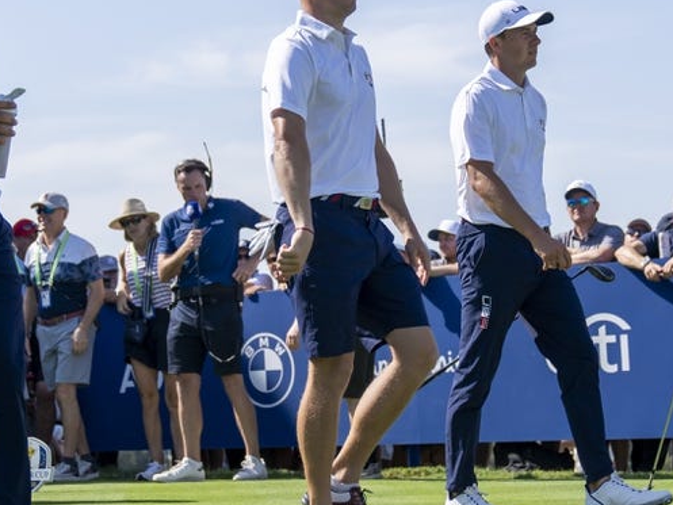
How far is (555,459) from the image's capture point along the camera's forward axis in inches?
596

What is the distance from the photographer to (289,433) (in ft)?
54.2

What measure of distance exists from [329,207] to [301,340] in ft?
1.67

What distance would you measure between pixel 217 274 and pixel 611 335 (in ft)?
10.3

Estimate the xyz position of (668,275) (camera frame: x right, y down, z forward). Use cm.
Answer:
(248, 17, 1421)

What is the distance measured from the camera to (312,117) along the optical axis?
717cm

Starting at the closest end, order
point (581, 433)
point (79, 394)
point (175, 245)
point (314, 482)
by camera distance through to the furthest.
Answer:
point (314, 482) → point (581, 433) → point (175, 245) → point (79, 394)

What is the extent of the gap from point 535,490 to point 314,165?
4848mm

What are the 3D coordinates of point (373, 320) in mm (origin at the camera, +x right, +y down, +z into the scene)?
(142, 263, 7426)

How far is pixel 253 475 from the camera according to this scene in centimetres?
1440

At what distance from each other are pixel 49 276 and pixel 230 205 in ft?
7.39

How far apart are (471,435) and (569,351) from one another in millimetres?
586

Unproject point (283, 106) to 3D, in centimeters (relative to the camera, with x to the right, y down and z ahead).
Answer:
(-19, -53, 698)

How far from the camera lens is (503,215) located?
27.6 ft

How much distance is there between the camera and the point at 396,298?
734cm

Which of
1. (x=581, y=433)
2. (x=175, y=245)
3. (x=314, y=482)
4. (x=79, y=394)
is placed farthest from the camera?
(x=79, y=394)

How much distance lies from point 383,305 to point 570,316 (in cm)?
151

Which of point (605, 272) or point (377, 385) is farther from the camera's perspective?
point (605, 272)

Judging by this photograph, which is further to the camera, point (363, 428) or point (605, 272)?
point (605, 272)

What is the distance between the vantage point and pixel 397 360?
7461 mm

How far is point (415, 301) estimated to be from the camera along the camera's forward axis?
24.3ft

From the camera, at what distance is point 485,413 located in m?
15.2
